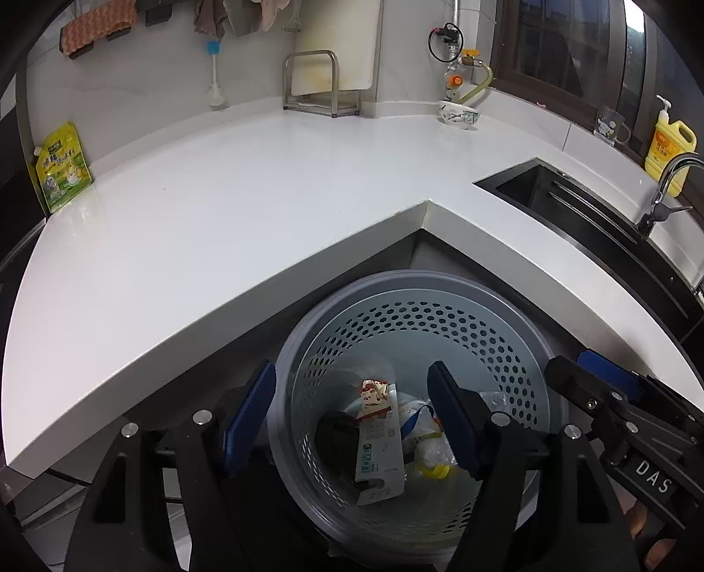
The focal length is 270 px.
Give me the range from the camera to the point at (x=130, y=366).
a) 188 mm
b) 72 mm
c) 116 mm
c
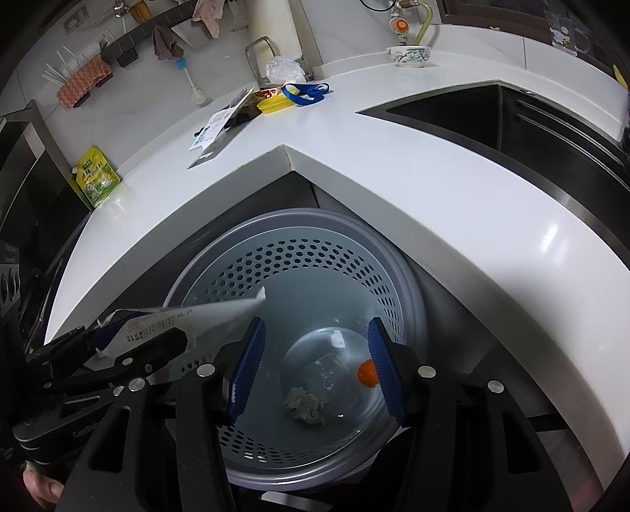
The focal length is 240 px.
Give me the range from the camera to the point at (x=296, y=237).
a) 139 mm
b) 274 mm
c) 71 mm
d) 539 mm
b
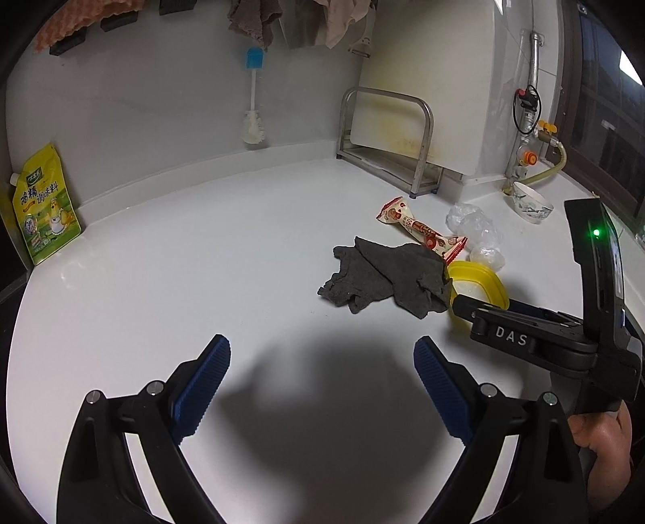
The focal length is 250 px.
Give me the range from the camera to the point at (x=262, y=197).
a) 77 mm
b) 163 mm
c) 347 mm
c
